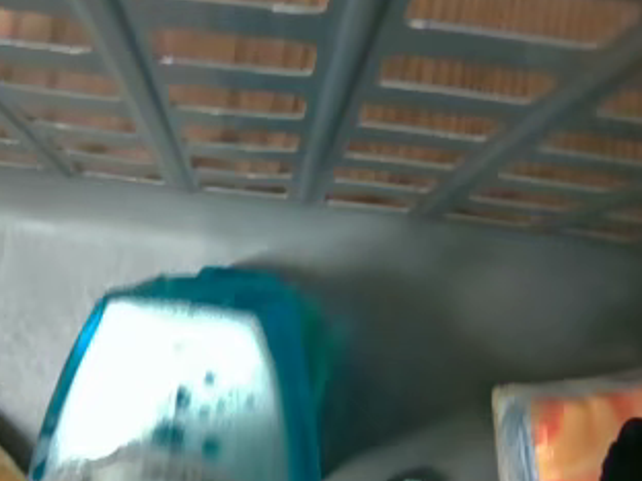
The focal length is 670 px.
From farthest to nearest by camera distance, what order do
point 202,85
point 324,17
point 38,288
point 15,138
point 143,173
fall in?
point 38,288
point 143,173
point 15,138
point 202,85
point 324,17

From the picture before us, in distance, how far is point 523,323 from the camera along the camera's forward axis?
0.22 metres

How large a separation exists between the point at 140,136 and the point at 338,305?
0.09m

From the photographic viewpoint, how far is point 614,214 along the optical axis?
7.18 inches

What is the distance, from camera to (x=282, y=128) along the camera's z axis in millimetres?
136

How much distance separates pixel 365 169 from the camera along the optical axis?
0.16 metres

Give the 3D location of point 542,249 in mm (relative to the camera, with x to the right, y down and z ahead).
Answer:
(70, 3, 220)

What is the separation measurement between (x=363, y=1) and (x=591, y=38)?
0.098ft

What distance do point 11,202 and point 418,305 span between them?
135 millimetres

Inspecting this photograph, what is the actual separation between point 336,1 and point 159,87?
49 mm

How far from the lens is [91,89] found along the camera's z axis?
0.12 meters

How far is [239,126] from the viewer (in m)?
0.14

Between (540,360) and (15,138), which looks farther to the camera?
(540,360)

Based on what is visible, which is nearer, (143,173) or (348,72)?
(348,72)

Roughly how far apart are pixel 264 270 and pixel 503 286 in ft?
0.25

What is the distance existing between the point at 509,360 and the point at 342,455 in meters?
0.06

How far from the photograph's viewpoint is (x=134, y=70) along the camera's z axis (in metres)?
0.11

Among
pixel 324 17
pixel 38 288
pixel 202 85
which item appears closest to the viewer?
pixel 324 17

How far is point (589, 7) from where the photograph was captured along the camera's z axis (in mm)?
79

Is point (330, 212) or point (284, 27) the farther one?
point (330, 212)

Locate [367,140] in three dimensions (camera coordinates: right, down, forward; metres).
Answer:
(0.009, -0.021, 0.140)

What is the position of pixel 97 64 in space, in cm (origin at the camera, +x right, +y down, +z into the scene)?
(-3.8, -3.0, 11.0)

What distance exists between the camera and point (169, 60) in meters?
0.10
